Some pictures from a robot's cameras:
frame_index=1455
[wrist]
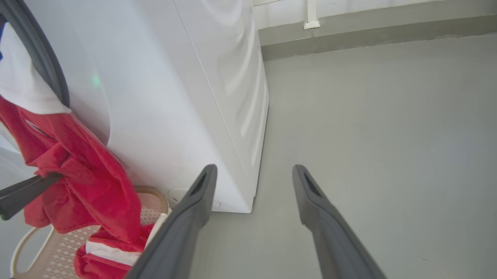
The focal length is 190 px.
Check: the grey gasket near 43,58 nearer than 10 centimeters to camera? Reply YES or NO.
NO

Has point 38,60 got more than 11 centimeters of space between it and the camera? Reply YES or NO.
YES

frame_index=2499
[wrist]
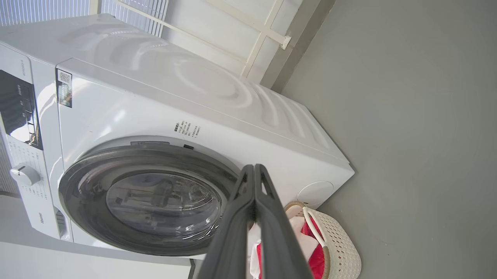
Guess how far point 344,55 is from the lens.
approximately 73 centimeters

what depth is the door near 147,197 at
approximately 51 centimeters

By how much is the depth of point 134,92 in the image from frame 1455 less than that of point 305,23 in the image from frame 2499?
77 centimeters

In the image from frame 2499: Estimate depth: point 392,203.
approximately 42 centimeters

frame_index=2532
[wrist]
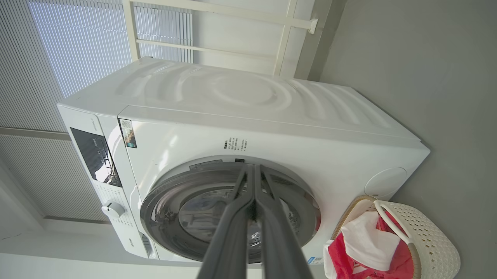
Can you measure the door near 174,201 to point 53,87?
approximately 140 centimeters

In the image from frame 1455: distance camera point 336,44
approximately 82 centimeters

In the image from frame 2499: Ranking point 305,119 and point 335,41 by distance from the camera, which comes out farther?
point 335,41

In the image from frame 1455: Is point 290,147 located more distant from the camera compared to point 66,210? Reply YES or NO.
YES

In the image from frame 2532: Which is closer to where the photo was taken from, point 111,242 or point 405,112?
point 405,112

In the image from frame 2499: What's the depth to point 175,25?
approximately 104 centimeters

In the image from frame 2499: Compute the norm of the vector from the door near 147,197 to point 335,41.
approximately 92 centimeters

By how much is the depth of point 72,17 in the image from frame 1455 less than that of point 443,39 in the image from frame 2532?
27 centimeters

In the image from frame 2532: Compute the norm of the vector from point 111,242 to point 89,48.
approximately 154 centimeters

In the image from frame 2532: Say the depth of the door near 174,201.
approximately 46 centimeters

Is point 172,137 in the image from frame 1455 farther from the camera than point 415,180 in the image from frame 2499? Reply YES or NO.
NO

